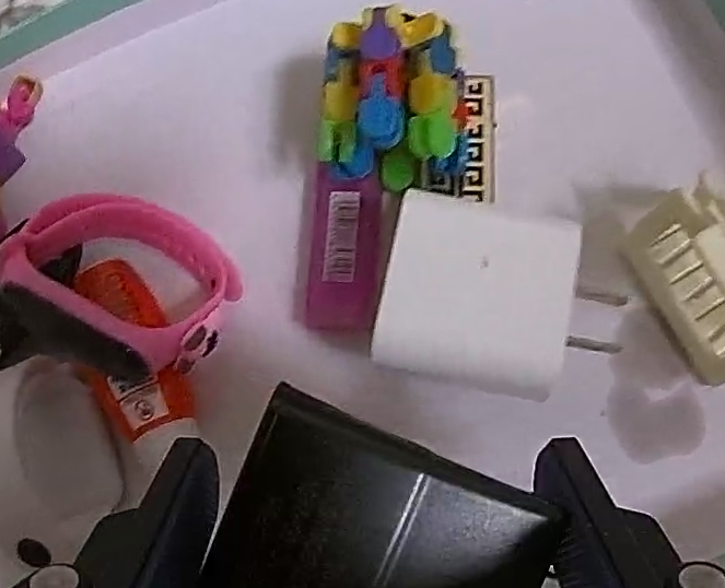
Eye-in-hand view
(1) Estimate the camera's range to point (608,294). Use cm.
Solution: 18.3 cm from the camera.
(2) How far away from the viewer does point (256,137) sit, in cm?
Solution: About 21.1 cm from the camera.
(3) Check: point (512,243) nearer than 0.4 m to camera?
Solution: yep
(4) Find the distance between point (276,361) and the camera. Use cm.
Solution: 19.2 cm or so.
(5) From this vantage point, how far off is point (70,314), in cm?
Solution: It's about 15.6 cm away.
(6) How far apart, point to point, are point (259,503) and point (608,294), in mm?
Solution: ~130 mm
